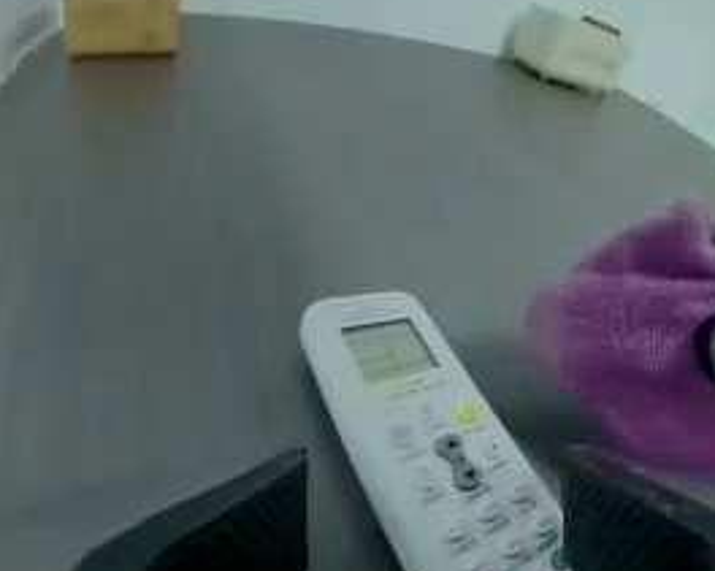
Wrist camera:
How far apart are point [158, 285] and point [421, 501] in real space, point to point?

It's about 13.5 cm.

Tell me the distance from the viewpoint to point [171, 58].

Its depth is about 37.8 cm.

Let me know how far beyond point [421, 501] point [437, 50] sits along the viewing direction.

Point [437, 50] is farther by 53.0 cm.

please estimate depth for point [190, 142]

Point [190, 142] sits about 26.1 cm away.

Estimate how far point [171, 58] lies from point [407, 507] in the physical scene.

The distance is about 45.2 cm.

